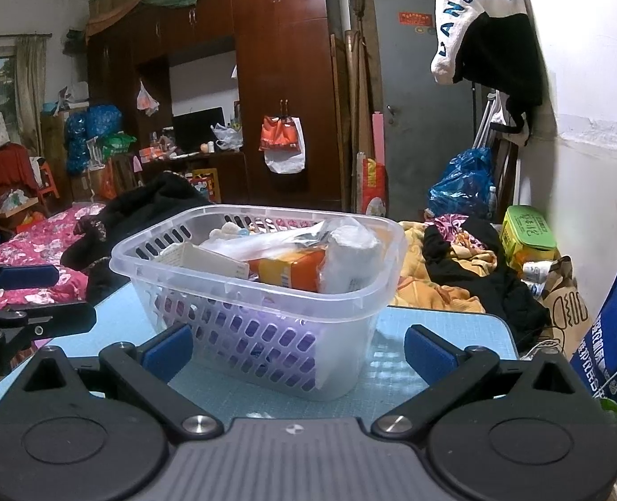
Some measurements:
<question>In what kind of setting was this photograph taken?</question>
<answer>A cluttered room in a home</answer>
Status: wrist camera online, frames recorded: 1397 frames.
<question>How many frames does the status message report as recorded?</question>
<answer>1397 frames</answer>
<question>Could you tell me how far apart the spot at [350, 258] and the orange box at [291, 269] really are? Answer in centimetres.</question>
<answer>The direct distance between the spot at [350, 258] and the orange box at [291, 269] works out to 5.9 centimeters.</answer>
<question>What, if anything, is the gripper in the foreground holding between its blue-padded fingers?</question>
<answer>The gripper does not appear to be holding anything.</answer>
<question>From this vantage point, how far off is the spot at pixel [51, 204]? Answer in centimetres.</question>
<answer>The spot at pixel [51, 204] sits 264.6 centimeters from the camera.</answer>
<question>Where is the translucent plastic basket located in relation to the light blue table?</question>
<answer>The translucent plastic basket is on top of the light blue table.</answer>
